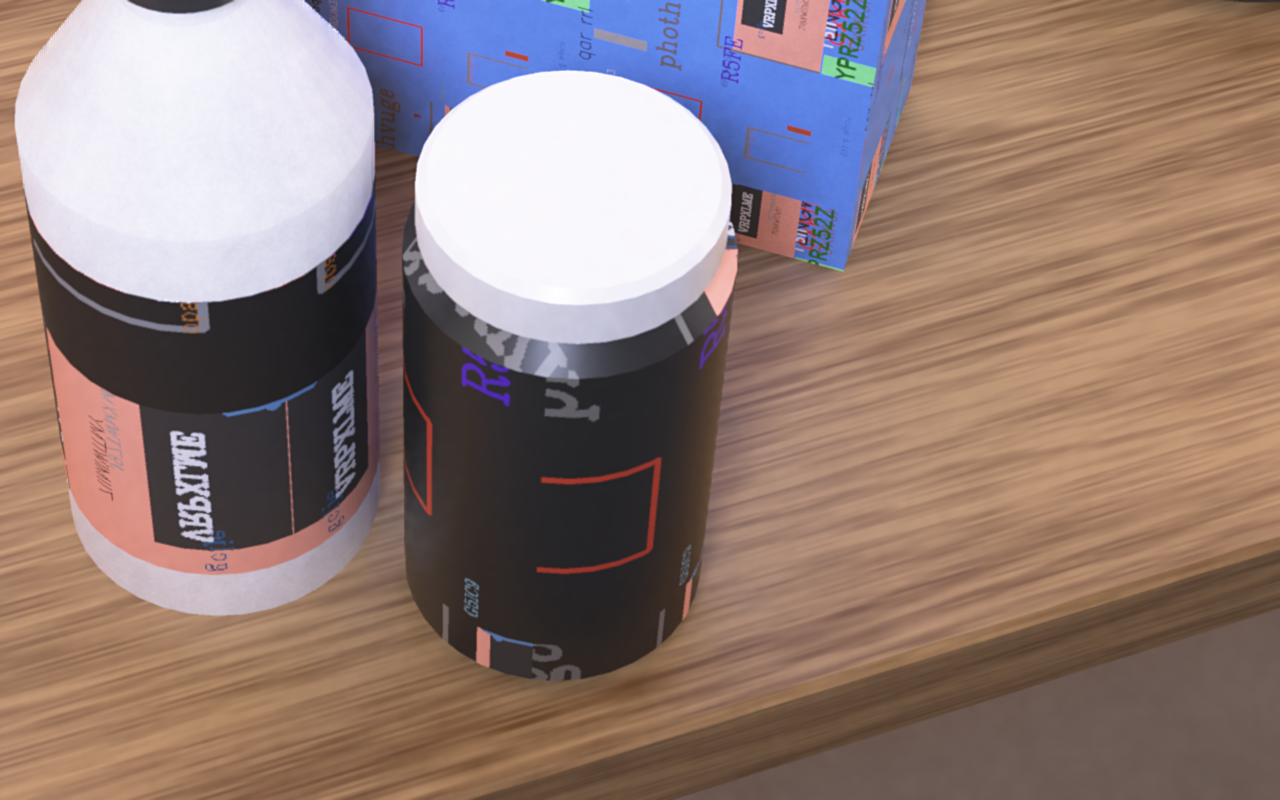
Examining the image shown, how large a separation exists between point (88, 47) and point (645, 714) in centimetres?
18.6

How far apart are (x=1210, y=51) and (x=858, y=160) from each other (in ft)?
0.428

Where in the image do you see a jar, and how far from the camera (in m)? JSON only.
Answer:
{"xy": [563, 370], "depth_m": 0.572}

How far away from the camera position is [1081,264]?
73.9cm

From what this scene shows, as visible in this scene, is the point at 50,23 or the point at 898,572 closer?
the point at 898,572

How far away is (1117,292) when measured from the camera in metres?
0.734

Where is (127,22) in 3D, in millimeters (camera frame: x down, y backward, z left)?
(-67, -558, 92)

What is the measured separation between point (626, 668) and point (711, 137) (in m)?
0.130

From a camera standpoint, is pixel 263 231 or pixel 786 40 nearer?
pixel 263 231

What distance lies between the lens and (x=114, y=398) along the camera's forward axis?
0.611m

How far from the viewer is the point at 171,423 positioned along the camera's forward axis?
2.006 ft

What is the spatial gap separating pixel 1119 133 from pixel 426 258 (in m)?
0.250

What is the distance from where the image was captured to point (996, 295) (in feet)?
2.399

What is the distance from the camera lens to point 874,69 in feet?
2.230

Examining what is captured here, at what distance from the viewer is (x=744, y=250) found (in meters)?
0.736

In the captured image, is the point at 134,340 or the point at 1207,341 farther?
the point at 1207,341

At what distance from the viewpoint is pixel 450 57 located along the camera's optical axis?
2.356 feet

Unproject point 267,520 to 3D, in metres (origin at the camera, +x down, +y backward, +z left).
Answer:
(0.025, -0.640, 0.076)
